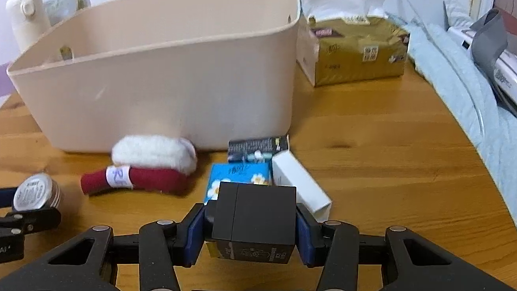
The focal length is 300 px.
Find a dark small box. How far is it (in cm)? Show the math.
Location: (255, 218)
Opposite edges: (214, 219), (295, 225)
Apparent size = √((295 − 214)² + (225 − 219)²) = 81 px
Real size ≈ 3.4 cm
Depth = focal length × real size / apparent size = 300 × 3.4 / 81 = 12.6 cm
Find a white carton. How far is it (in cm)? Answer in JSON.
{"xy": [288, 172], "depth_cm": 21.2}
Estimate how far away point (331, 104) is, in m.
0.32
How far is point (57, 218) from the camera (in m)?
0.19
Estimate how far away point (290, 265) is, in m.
0.19
